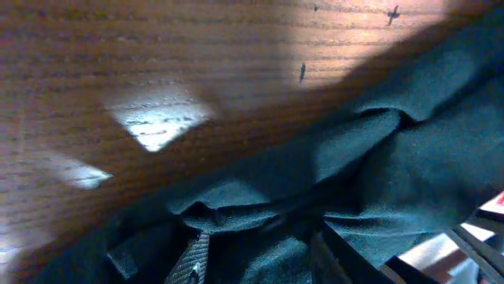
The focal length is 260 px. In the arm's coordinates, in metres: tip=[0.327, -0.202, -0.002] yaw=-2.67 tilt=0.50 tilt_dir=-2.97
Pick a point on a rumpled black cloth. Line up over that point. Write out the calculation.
Rumpled black cloth: at (378, 173)
Spot straight below the gripper: (248, 228)
Error right in the picture ≈ 0.056 m
Error up in the picture ≈ 0.012 m
Picture right, in the arm's axes = (cos(yaw), sin(yaw)) = (cos(-2.67), sin(-2.67)) = (-0.891, -0.454)
Picture up, in the arm's axes = (-sin(yaw), cos(yaw)) = (0.454, -0.891)
Move = error right × picture right + error up × picture up = 0.056 × (-0.891, -0.454) + 0.012 × (0.454, -0.891) = (-0.044, -0.036) m
Target = tip + move = (0.327, -0.202) + (-0.044, -0.036) = (0.283, -0.238) m
Length of the move = √((-0.044)² + (-0.036)²) = 0.057 m
Lined up before moving (within 0.02 m)? 0.057 ≥ 0.02, so no
